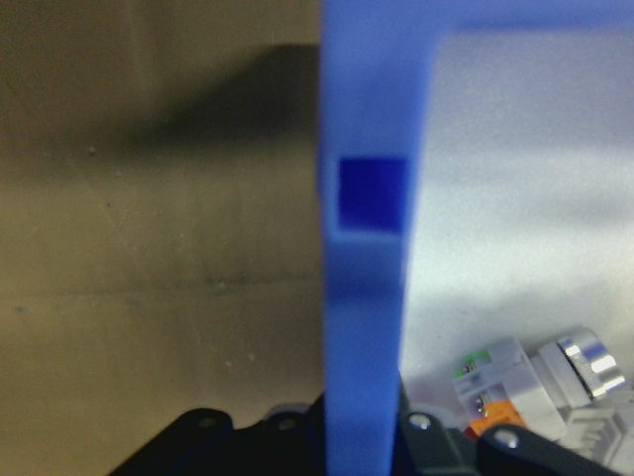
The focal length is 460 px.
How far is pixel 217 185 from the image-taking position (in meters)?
0.22

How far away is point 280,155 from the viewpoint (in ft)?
0.72

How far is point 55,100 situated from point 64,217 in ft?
0.18

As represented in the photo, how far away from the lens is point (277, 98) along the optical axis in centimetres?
20.9

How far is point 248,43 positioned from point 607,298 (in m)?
0.22

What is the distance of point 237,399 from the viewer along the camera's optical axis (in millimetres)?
275

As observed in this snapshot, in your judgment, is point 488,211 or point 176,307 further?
point 176,307

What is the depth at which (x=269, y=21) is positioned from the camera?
19.6cm

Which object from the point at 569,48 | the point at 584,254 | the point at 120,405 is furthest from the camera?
the point at 120,405

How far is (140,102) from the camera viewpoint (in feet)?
0.67

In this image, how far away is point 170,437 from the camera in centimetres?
10.5

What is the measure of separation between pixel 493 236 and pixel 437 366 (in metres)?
0.08

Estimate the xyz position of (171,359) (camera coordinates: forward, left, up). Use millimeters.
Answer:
(260, 85, -69)

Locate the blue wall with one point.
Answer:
(367,298)

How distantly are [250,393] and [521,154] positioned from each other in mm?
199

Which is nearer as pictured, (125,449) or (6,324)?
(6,324)

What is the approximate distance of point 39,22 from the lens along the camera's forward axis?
189 mm

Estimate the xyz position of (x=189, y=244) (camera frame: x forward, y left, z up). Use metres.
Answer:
(0.233, 0.067, -0.003)
